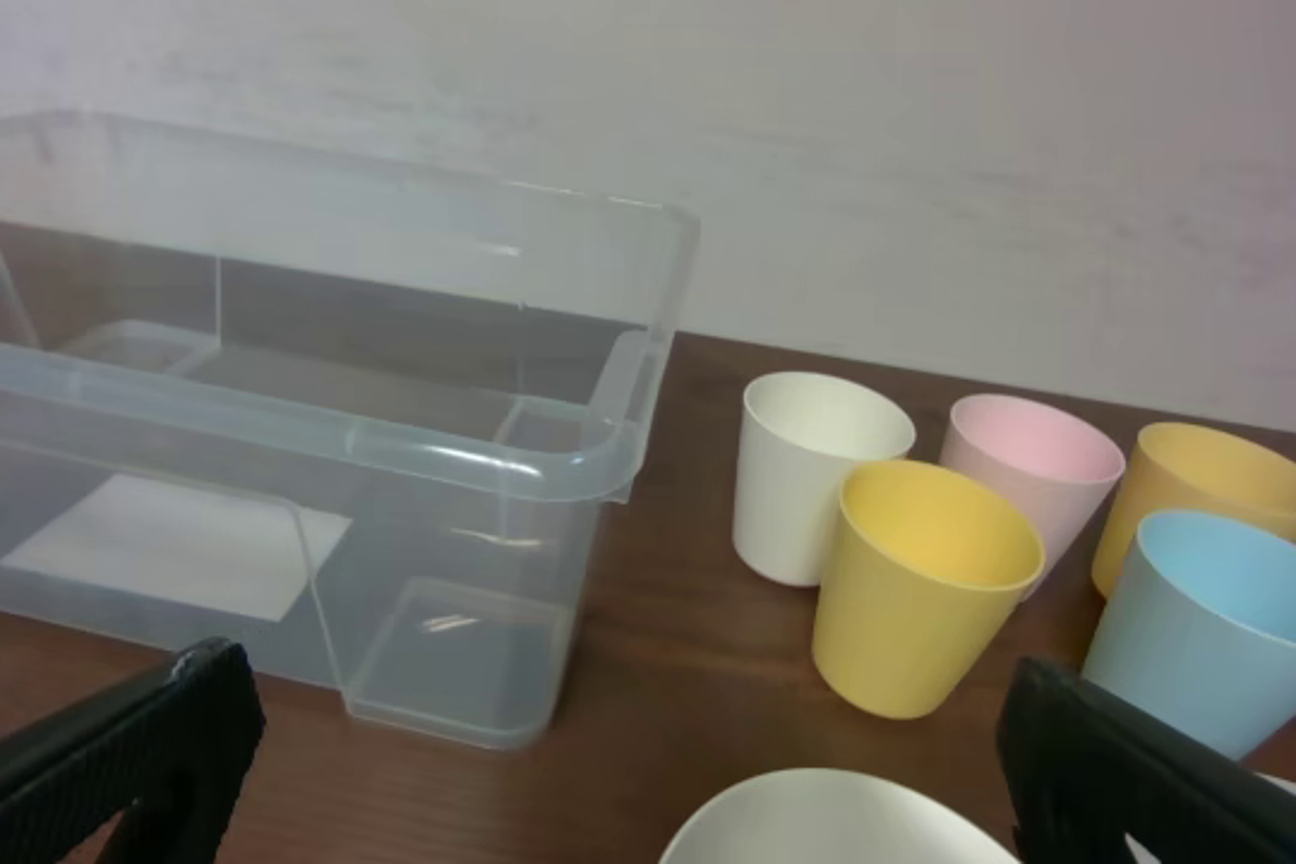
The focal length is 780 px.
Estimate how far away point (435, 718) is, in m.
0.271
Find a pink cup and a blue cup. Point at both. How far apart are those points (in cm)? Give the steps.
Pink cup: at (1038, 447), depth ≈ 38.4 cm
Blue cup: at (1208, 663), depth ≈ 26.8 cm
Gap across the image ≈ 7.2 cm
Depth gap = 38.4 − 26.8 = 11.6 cm
Straight-line distance = √(gap across the image² + depth gap²) = √(7.2² + 11.6²) = 13.7 cm
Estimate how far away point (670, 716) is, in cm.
29.7
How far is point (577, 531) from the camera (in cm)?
21.3
